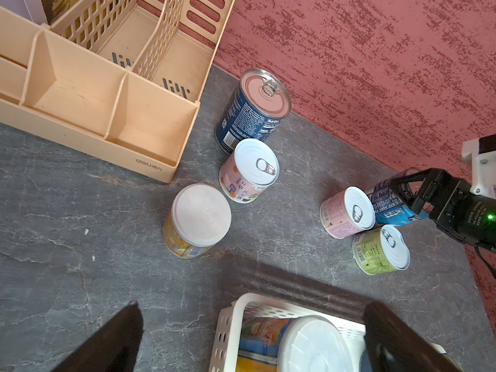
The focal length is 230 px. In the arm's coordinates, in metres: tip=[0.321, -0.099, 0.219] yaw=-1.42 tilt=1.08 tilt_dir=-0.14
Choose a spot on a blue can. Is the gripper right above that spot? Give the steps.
Blue can: pixel (385, 207)
Where the gripper would land: (161, 324)
Gap right in the picture ≈ 0.335 m
Gap up in the picture ≈ 0.171 m
Picture right, in the arm's axes = (cos(yaw), sin(yaw)) = (cos(-1.42), sin(-1.42)) = (0.150, -0.989)
Picture up, in the arm's axes = (-sin(yaw), cos(yaw)) = (0.989, 0.150)
Move = gap right × picture right + gap up × picture up = 0.335 × (0.150, -0.989) + 0.171 × (0.989, 0.150) = (0.219, -0.306) m
Goal = tip + move = (0.321, -0.099) + (0.219, -0.306) = (0.540, -0.405) m
Length of the move = √(0.219² + (-0.306)²) = 0.376 m
Lined up (within 0.02 m)? 0.376 ≥ 0.02, so no
